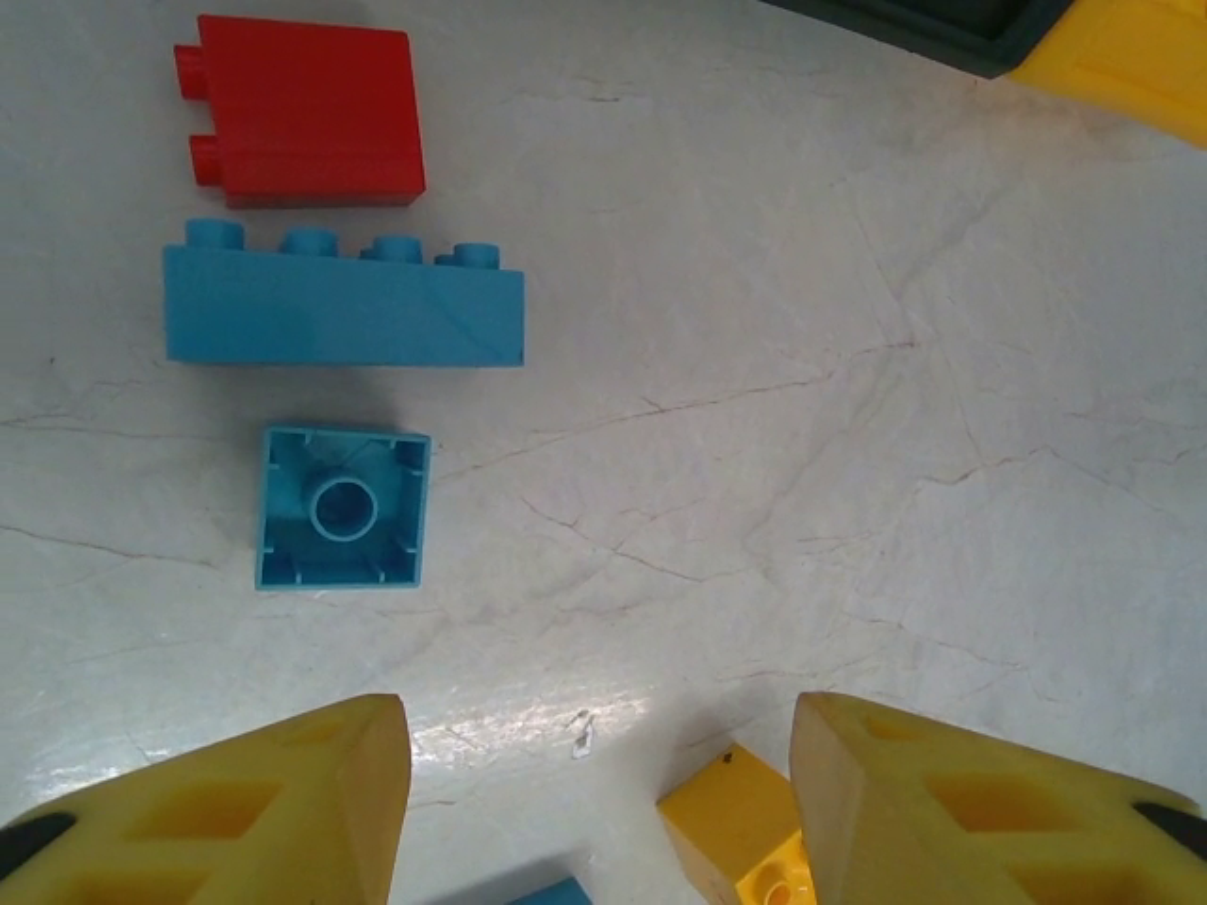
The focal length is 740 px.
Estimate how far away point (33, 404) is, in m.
0.14
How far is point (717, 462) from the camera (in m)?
0.21
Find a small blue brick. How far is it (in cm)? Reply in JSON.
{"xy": [298, 302], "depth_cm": 12.9}
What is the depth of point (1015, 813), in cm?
6.9
